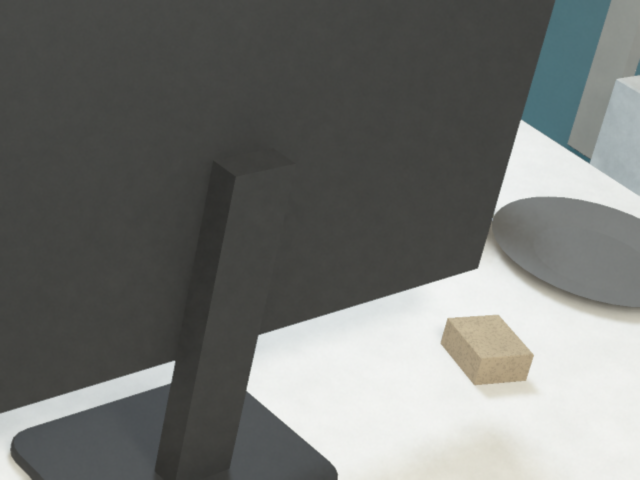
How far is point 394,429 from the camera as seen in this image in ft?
4.495

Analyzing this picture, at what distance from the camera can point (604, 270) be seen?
1694mm

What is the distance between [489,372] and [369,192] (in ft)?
0.916

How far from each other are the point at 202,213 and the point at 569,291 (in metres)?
0.588

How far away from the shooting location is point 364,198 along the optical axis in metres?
1.251

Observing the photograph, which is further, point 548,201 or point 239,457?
point 548,201

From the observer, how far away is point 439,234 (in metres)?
1.345

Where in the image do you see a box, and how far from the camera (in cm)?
[486, 349], 145.6 cm

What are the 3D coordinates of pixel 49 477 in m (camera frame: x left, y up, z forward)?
(0.202, -0.177, 1.207)

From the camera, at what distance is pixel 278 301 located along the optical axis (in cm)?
124.2

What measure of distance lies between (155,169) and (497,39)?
0.330 metres

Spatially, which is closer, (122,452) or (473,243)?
(122,452)

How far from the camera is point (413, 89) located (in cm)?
122.5

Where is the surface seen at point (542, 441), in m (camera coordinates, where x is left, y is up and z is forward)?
(-0.193, -0.174, 1.399)

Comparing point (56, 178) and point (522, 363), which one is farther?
point (522, 363)

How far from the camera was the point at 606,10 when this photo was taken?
17.190ft

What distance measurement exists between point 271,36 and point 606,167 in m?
2.433

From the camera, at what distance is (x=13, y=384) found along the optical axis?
108.9 cm
